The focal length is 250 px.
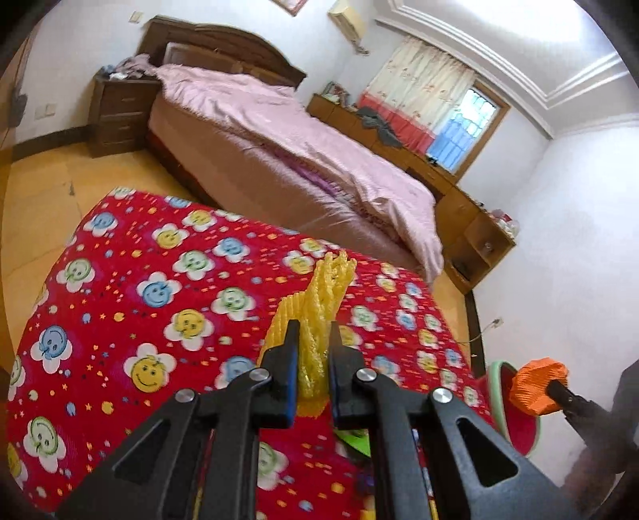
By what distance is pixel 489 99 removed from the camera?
7.358 ft

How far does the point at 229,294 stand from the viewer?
8.87 inches

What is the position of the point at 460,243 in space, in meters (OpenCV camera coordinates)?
(1.665, -0.248, 2.487)

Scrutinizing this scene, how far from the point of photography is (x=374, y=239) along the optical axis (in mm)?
850

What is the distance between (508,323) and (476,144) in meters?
2.592

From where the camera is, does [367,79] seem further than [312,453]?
Yes

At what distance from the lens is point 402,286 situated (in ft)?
1.355

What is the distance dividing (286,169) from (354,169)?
0.410m

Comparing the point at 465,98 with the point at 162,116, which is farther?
the point at 465,98

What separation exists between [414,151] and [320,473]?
350.7 centimetres

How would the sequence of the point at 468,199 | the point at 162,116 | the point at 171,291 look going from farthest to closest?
the point at 468,199
the point at 162,116
the point at 171,291

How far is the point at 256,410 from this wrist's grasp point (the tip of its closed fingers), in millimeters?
72

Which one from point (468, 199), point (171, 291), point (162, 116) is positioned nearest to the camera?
point (171, 291)

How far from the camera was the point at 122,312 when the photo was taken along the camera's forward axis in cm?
15.0

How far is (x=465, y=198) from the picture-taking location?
2.527m

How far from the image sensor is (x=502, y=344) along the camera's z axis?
126.2 cm

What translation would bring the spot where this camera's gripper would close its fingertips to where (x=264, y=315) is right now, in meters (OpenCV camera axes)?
(-0.050, 0.014, 0.100)

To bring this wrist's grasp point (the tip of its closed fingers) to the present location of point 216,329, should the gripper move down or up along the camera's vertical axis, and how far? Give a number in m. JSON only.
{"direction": "down", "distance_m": 0.021}

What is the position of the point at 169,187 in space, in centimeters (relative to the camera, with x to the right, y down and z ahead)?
(-82.2, -43.3, 114.7)

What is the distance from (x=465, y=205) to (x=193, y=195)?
2.829 metres

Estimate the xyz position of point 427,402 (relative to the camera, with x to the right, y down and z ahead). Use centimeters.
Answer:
(3.5, 4.3, 6.3)

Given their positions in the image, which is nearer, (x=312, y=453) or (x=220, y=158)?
(x=312, y=453)

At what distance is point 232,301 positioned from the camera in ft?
0.729

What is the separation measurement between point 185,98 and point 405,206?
1323 millimetres

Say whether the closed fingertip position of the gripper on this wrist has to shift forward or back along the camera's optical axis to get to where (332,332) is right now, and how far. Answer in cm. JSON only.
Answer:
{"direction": "back", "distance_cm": 2.5}

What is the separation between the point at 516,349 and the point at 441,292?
0.974 m

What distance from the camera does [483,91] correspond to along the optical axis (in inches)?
85.95
